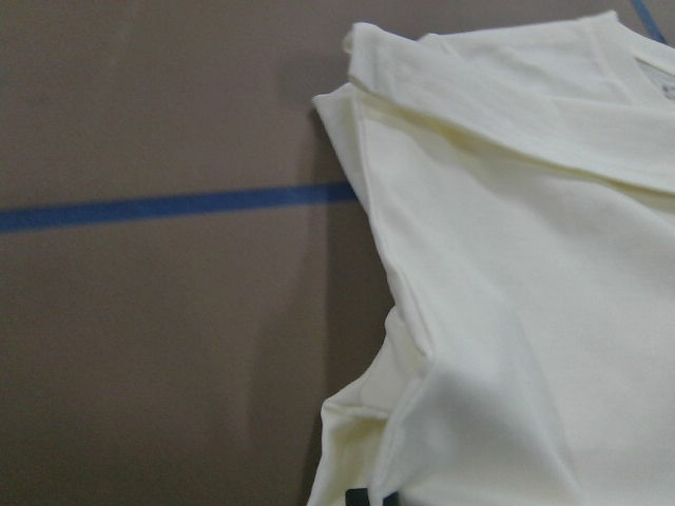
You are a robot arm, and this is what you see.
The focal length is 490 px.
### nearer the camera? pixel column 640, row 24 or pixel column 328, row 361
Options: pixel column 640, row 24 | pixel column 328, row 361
pixel column 328, row 361

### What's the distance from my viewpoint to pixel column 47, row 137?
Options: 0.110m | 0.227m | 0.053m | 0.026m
0.227m

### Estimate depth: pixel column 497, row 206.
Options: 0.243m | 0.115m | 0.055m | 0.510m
0.243m

